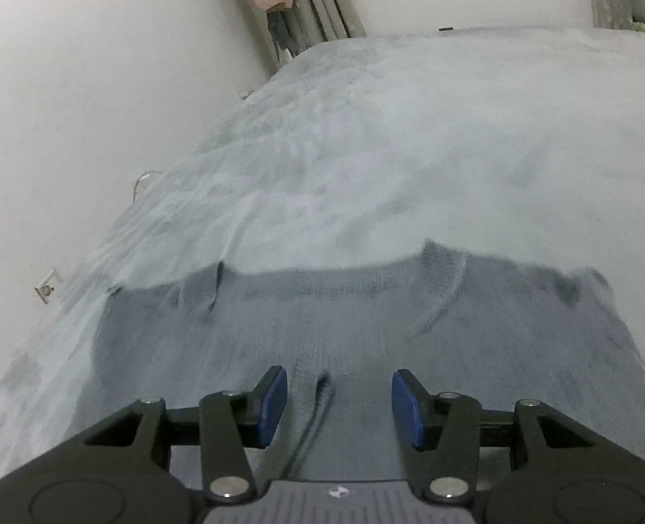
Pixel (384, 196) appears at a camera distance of 302 mm.
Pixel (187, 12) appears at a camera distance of 1383 mm.
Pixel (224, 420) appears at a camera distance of 80 mm.
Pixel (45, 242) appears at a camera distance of 891 mm.
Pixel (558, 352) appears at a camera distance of 147 mm.
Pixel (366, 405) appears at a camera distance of 163 mm.
